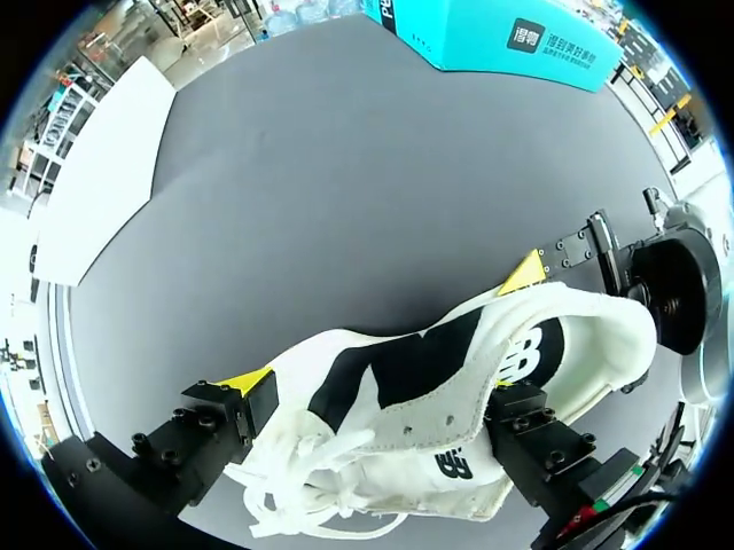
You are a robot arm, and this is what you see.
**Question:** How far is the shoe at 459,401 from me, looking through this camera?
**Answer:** 7 centimeters

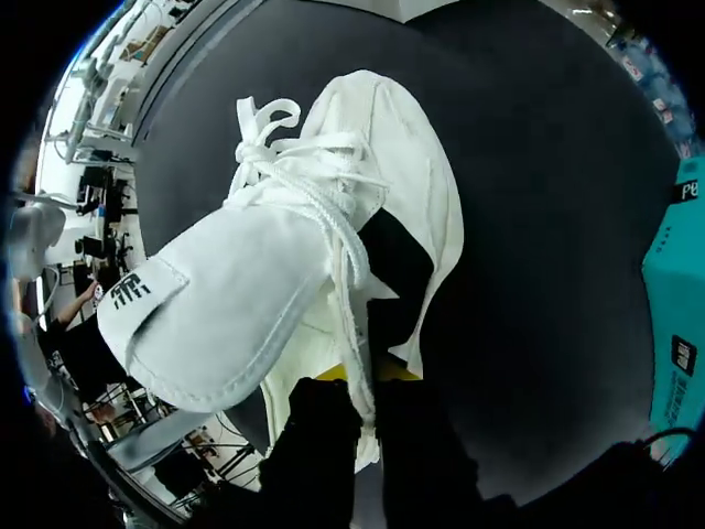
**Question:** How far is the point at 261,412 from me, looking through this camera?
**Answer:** 29 centimeters

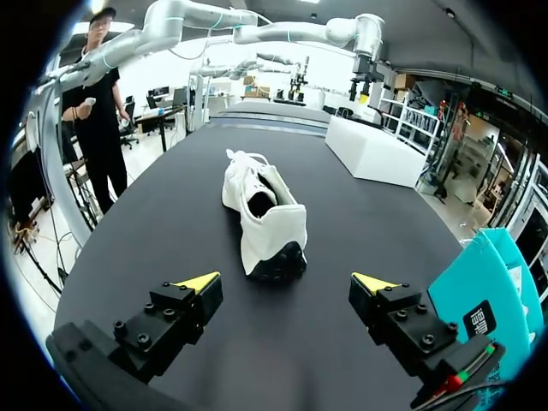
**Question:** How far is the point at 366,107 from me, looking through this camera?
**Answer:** 304 centimeters

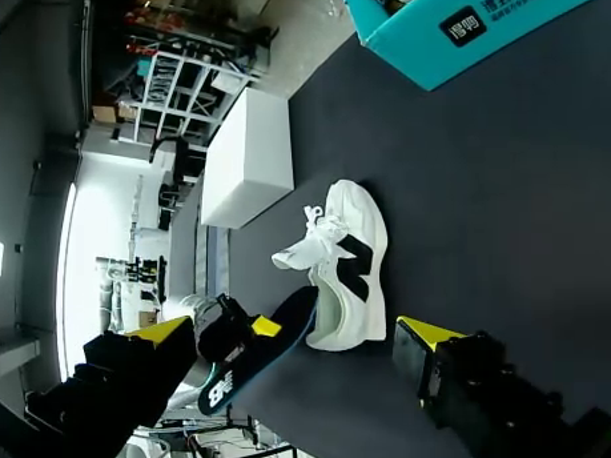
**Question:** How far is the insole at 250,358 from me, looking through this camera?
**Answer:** 36 centimeters

